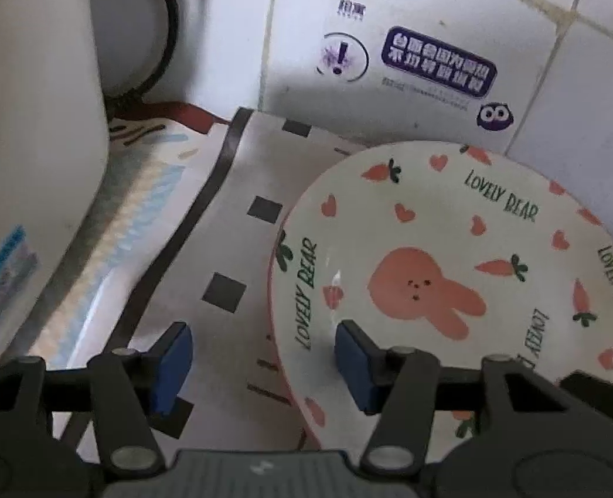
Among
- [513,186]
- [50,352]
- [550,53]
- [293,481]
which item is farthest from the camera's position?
[513,186]

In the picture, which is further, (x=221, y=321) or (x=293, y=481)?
(x=221, y=321)

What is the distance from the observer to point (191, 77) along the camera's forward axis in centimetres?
24.8

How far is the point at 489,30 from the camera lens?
19.1 cm

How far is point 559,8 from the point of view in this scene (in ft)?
0.554

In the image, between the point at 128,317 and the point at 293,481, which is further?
the point at 128,317

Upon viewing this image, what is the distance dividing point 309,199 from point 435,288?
7.1 centimetres

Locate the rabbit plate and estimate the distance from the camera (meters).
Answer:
[459, 278], 0.204 meters

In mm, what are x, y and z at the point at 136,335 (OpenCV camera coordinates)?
(-68, 35, 165)

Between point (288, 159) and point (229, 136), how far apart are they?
3.5 centimetres

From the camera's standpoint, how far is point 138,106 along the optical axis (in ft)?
0.827

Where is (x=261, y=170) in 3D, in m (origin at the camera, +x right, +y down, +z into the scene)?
(-0.024, -0.041, 0.228)

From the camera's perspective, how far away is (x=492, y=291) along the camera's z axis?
20.3cm

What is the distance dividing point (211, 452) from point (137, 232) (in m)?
0.156

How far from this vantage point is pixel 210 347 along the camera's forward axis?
0.558ft

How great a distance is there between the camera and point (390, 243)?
0.208 m

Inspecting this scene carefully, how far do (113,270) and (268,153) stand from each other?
0.102 metres

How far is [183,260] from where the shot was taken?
19.2cm
